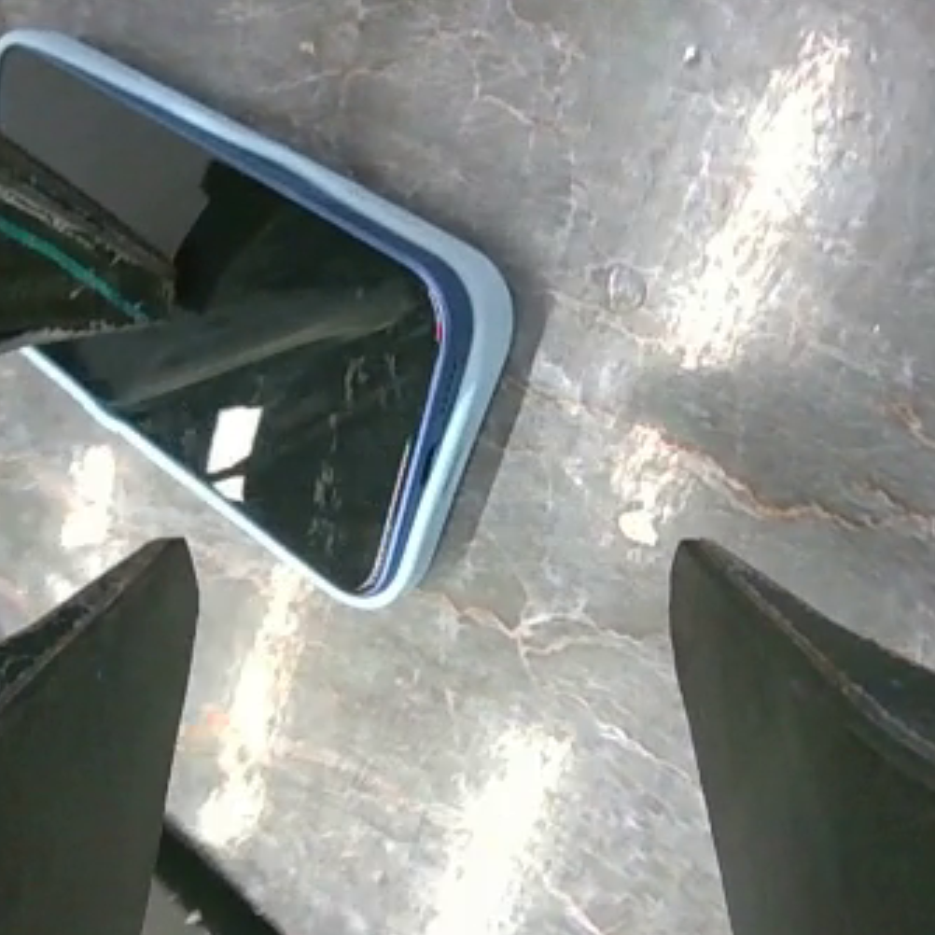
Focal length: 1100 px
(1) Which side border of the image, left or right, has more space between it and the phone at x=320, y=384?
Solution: right
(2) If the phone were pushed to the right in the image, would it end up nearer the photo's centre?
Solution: yes
